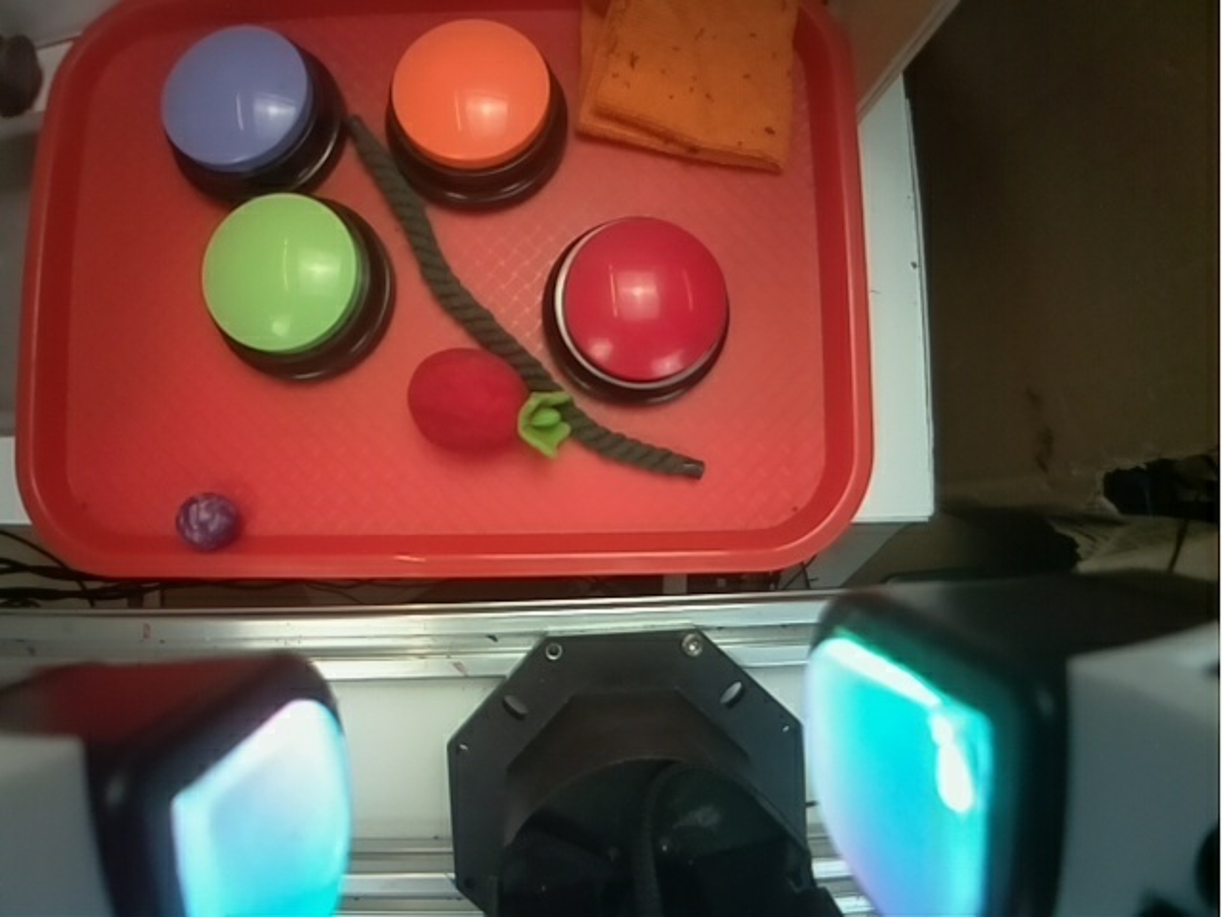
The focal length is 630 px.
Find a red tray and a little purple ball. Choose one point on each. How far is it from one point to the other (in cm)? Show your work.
Red tray: pixel (841, 287), depth ~ 30.2 cm
Little purple ball: pixel (209, 518), depth ~ 27.4 cm
Difference in the image plane ~ 31.2 cm
Depth difference = 30.2 - 27.4 = 2.8 cm
Distance = sqrt(difference in the image plane**2 + depth difference**2) = sqrt(31.2**2 + 2.8**2) = 31.3 cm
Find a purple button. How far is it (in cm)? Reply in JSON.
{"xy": [237, 100], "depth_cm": 26.7}
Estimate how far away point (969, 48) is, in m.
0.309
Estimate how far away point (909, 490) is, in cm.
31.3
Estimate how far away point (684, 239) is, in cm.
28.0
